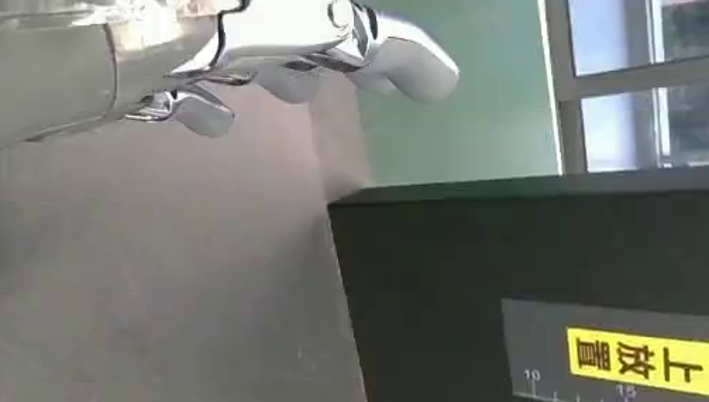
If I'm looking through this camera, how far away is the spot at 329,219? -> 0.304 m.
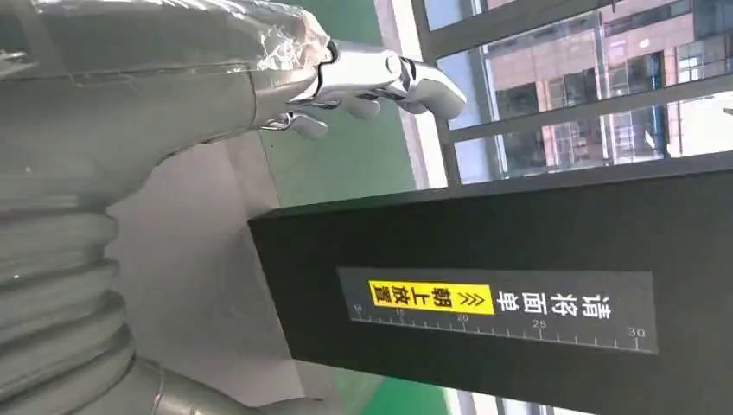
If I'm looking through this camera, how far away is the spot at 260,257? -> 0.322 m.
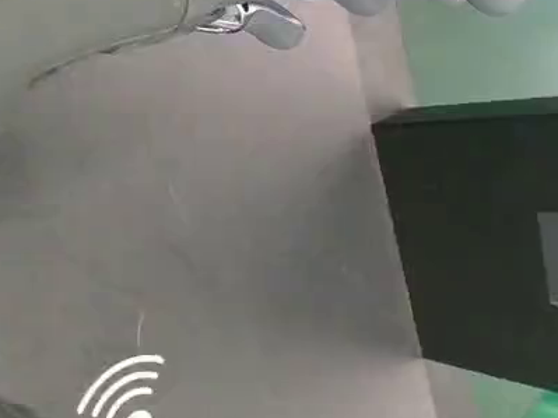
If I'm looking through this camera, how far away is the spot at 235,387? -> 0.257 m.
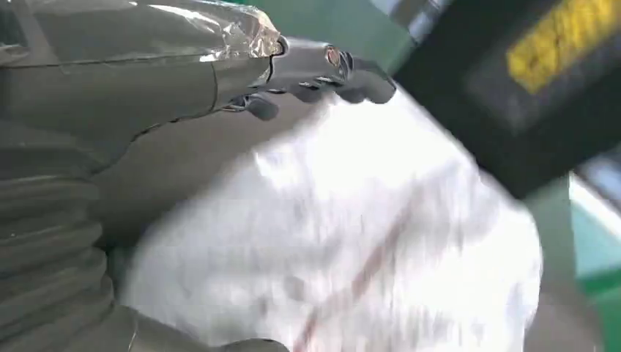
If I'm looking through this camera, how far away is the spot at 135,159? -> 0.164 m.
